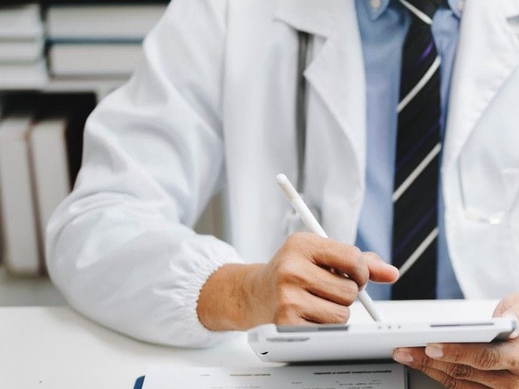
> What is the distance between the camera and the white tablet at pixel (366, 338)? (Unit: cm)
About 113.9 cm.
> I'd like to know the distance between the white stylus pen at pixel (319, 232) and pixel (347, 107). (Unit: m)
About 0.325 m.
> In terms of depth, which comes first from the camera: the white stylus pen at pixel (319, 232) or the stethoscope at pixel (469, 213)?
The white stylus pen.
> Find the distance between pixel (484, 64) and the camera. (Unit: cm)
About 165.3 cm.
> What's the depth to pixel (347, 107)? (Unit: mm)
About 1648 mm.
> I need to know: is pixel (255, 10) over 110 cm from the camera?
Yep.
